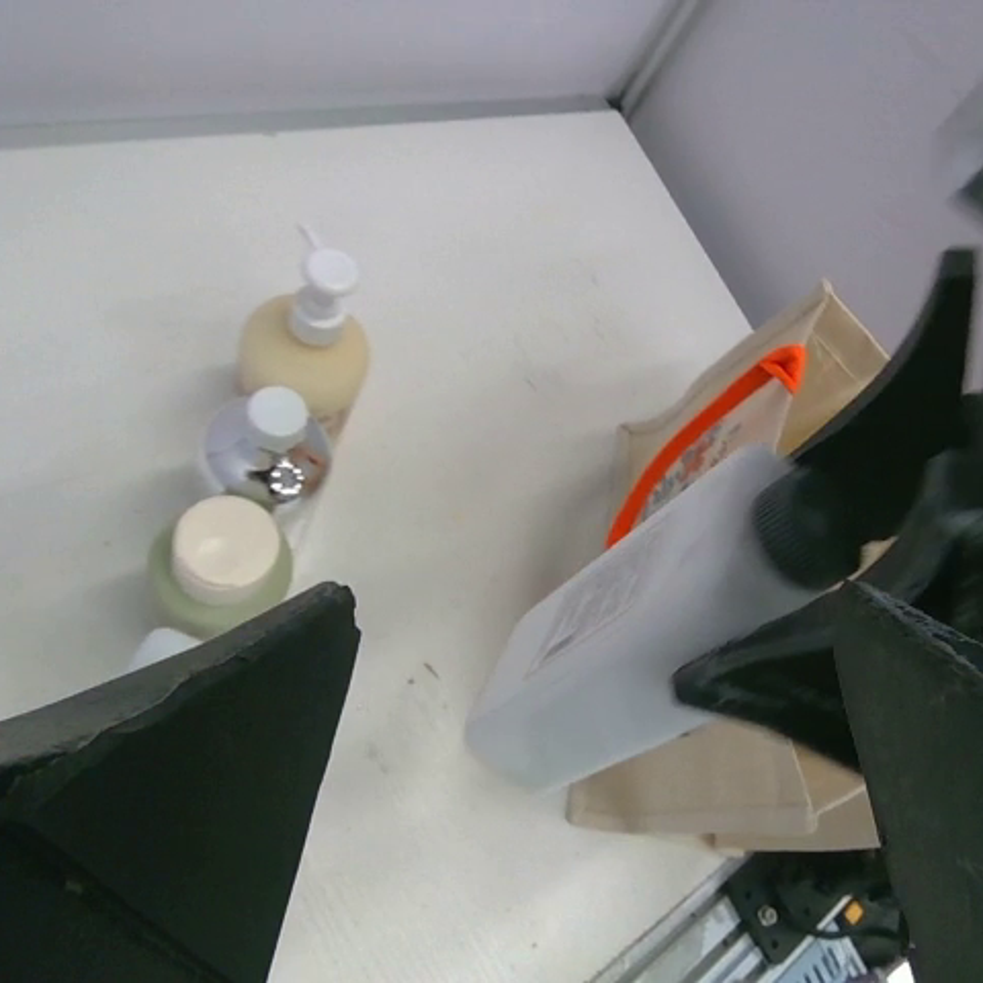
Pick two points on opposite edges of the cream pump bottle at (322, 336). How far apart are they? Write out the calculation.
Physical span ~ 6.8 cm
Edges: (262, 305), (367, 360)
Span in the image = sqrt((367 - 262)**2 + (360 - 305)**2) = 119 px
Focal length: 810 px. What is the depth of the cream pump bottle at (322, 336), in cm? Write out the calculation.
Depth = focal length * physical span / span in the image = 810 * 6.8 / 119 = 46.3 cm
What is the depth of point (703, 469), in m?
0.518
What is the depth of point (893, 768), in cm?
11.6
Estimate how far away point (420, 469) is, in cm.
61.8
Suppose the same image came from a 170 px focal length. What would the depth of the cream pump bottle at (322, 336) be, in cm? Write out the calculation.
Depth = focal length * physical span / span in the image = 170 * 6.8 / 119 = 9.7 cm
